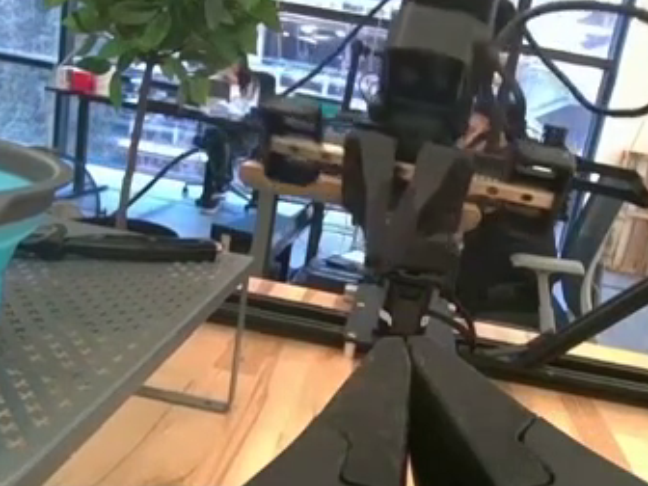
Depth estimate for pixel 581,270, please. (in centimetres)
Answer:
208.5 centimetres
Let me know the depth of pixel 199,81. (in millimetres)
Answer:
622 millimetres
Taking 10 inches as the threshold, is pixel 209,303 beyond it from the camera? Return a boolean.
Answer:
true
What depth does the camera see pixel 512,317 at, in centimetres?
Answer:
217.0 centimetres
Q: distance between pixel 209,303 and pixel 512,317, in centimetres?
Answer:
192.8 centimetres
